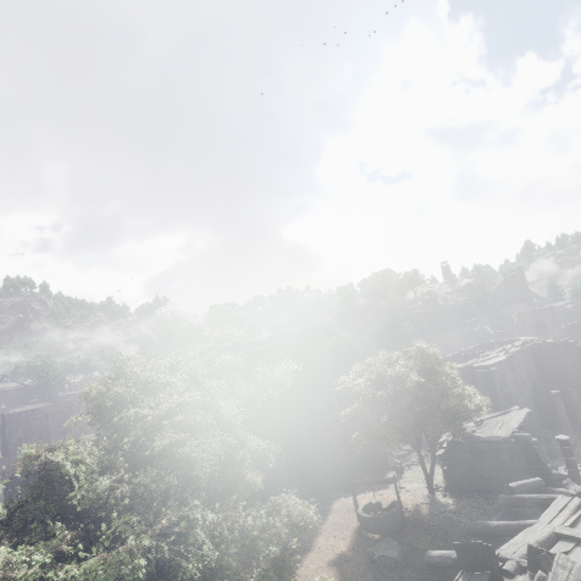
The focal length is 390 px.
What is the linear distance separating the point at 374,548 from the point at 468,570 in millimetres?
6611

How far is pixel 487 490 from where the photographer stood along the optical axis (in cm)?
1864

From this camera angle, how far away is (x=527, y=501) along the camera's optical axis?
13.4 metres

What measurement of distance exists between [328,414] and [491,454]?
32.6 ft

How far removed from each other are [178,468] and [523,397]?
31308 millimetres

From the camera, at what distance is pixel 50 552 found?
25.6 ft

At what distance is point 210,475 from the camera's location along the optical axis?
1005cm

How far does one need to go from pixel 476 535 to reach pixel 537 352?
2660 cm

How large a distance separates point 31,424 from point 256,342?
31610 mm

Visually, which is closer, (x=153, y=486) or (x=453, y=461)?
(x=153, y=486)

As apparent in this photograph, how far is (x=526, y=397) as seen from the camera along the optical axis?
30.8 m

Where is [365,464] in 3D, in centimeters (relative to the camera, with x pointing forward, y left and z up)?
(3036, -595, -1352)

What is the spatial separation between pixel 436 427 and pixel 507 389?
14.4 meters

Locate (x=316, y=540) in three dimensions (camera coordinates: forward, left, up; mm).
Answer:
(17111, -1218, -10731)

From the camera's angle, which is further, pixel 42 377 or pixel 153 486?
pixel 42 377

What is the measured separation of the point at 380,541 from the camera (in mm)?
16321

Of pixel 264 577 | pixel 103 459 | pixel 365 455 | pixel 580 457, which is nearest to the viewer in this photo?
pixel 264 577

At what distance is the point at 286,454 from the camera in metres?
29.1

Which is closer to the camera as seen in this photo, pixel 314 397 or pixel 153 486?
pixel 153 486

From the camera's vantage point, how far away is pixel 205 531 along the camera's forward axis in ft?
26.7

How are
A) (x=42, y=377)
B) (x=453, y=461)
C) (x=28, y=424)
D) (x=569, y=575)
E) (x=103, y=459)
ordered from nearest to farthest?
(x=569, y=575) → (x=103, y=459) → (x=453, y=461) → (x=28, y=424) → (x=42, y=377)

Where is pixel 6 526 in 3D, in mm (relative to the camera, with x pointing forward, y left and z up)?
(8469, 5626, -4742)

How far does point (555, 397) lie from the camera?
1081 inches
